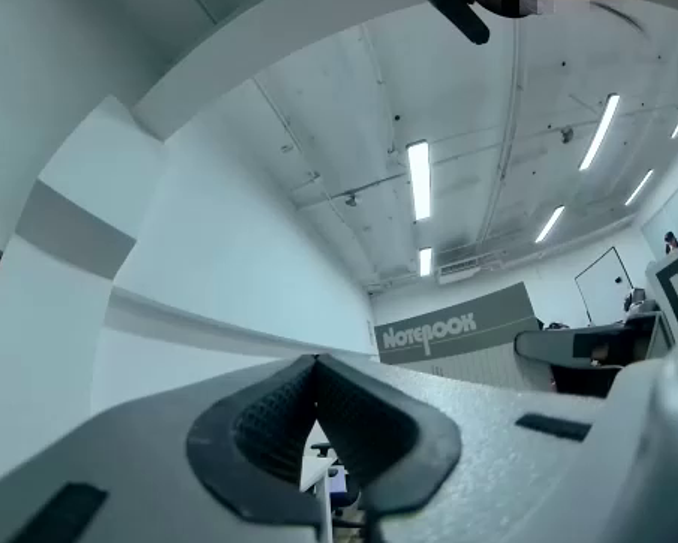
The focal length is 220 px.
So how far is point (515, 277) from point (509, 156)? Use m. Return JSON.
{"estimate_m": 3.52}

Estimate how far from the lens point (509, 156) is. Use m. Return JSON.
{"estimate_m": 2.72}

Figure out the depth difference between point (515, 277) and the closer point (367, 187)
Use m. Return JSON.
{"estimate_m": 2.56}

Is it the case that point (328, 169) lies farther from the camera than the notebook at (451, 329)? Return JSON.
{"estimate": true}

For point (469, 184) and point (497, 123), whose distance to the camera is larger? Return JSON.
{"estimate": "point (469, 184)"}

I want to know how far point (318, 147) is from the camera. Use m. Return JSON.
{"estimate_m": 2.20}

